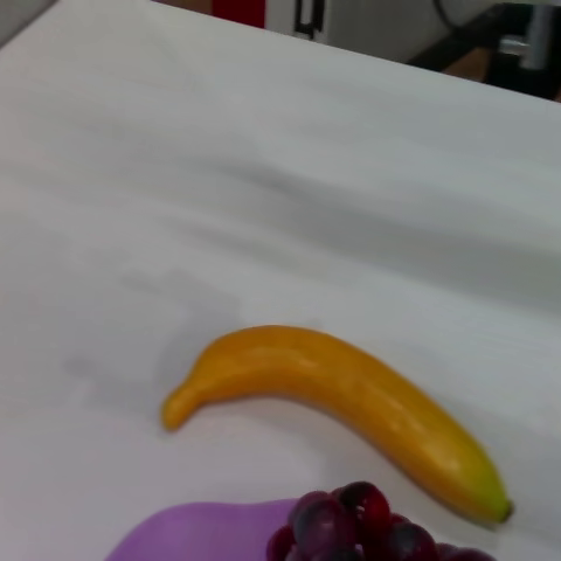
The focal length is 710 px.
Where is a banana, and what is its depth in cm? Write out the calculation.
Position in the image: (346, 399)
Edge pixels: (192, 366), (486, 452)
Apparent span = sqrt((486 - 192)**2 + (452 - 366)**2) = 306 px
Physical span ~ 16.0 cm
Distance from the camera = focal length * physical span / apparent span = 710 * 16.0 / 306 = 37.1 cm
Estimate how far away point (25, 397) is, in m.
0.409
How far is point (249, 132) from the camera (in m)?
0.565
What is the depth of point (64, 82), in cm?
60.1
